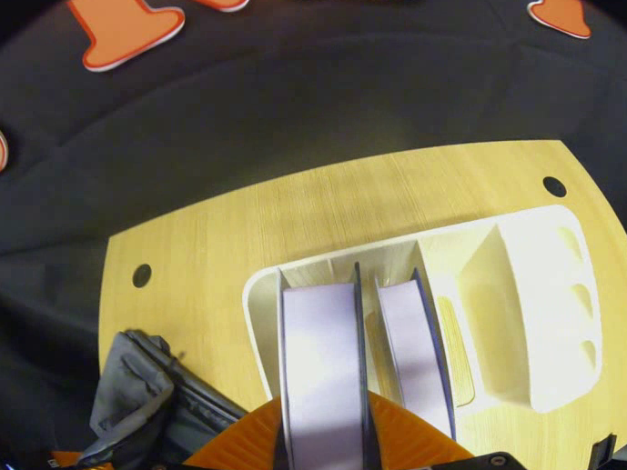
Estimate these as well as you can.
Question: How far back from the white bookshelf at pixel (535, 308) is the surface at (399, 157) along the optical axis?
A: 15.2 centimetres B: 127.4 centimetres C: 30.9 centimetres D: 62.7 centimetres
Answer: C

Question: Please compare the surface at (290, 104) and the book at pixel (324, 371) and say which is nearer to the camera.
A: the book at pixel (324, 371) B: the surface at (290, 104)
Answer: A

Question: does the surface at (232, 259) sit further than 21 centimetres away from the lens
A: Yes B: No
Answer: A

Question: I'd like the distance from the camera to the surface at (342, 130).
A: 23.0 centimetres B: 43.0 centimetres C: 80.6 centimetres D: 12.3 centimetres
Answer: B

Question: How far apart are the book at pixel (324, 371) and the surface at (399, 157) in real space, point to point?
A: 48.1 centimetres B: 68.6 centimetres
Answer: A

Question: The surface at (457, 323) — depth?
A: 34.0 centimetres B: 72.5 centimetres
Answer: A

